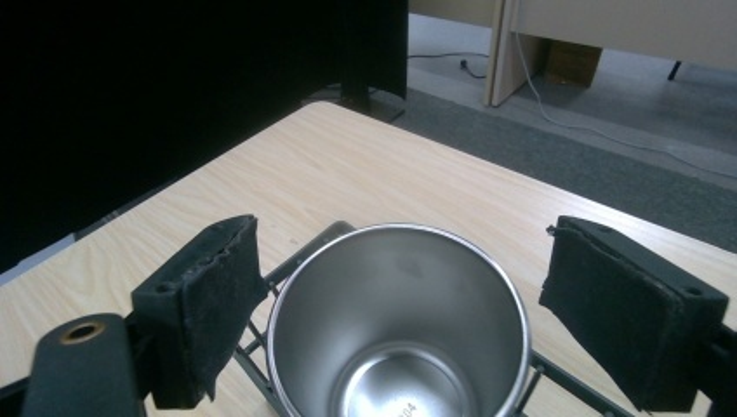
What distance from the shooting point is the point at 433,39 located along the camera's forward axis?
2241mm

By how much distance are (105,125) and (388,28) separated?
2.968 ft

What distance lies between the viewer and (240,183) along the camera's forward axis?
0.43 metres

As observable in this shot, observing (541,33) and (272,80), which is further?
(541,33)

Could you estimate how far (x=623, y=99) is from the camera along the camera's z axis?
1594 mm

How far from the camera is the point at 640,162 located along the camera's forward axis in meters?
1.31

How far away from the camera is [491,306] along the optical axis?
0.14 metres

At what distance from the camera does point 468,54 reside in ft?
6.69

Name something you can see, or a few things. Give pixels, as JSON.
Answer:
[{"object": "steel cup", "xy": [400, 320]}]

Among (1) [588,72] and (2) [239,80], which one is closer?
(2) [239,80]

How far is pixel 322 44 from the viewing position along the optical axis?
3.741 feet

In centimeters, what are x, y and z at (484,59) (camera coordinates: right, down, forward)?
(61.0, -77.9, 197.6)

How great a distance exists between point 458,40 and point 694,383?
2.40 metres

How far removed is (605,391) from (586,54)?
1.76 m

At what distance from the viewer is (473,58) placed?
2000 mm

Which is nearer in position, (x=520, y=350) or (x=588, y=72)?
(x=520, y=350)

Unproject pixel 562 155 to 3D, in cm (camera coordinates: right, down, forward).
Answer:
(71.0, -19.3, 137.5)

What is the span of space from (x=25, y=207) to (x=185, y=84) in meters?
0.41
